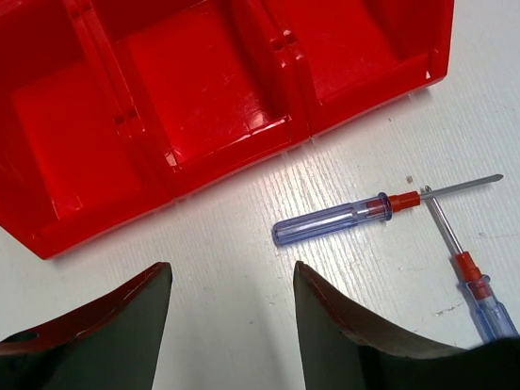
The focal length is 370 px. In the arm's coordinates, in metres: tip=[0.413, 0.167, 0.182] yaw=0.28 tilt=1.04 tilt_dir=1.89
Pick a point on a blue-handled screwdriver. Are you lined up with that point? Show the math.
Blue-handled screwdriver: at (495, 324)
Spot straight below the gripper: (250, 281)
Offset right in the image ≈ 0.192 m
Offset up in the image ≈ -0.031 m
Image right, in the arm's axes = (cos(yaw), sin(yaw)) = (cos(0.28), sin(0.28)) = (0.961, 0.276)
Image up, in the arm's axes = (-sin(yaw), cos(yaw)) = (-0.276, 0.961)
Move = offset right * image right + offset up * image up = 0.192 * (0.961, 0.276) + (-0.031) * (-0.276, 0.961) = (0.193, 0.023) m
New position = tip + move = (0.413, 0.167) + (0.193, 0.023) = (0.606, 0.190) m
Distance to move = sqrt(0.193^2 + 0.023^2) = 0.194 m
Lined up (within 0.02 m)? 0.194 >= 0.02, so no
